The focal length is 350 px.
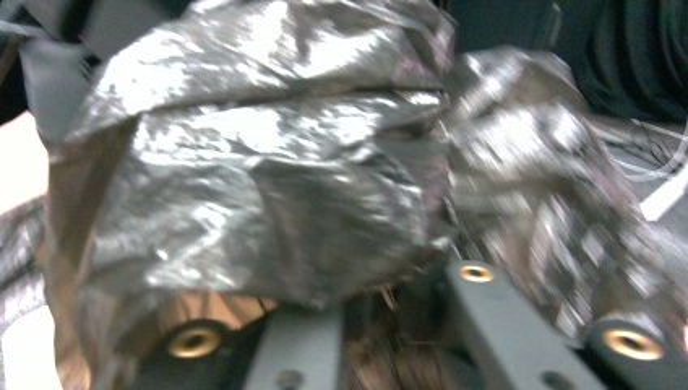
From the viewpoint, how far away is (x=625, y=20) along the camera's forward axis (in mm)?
1602

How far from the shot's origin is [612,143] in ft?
6.072

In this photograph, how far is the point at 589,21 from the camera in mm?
1662

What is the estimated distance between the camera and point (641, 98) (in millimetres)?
1766

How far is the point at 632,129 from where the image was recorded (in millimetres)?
1891

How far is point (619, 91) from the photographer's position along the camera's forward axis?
181.7 cm

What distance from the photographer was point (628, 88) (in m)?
1.777

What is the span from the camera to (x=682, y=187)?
59.98 inches

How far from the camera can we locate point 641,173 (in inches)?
65.30
